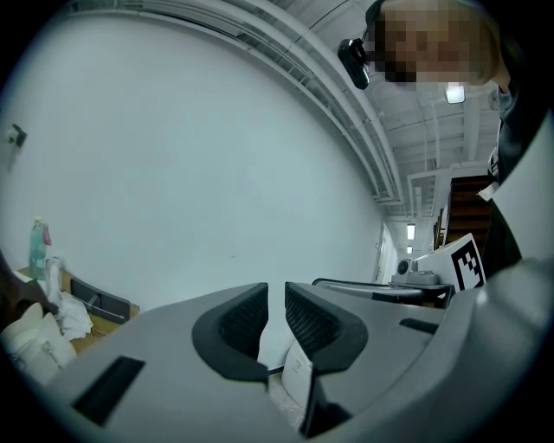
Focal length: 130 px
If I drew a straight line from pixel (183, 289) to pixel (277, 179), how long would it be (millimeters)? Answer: 837 mm
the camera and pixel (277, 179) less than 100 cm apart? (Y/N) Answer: Y
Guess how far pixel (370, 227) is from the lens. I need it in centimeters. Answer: 184.4 cm
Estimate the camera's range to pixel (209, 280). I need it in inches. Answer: 23.5 in
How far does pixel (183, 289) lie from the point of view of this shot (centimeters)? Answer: 52.1 cm
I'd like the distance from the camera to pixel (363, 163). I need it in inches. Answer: 57.4 in
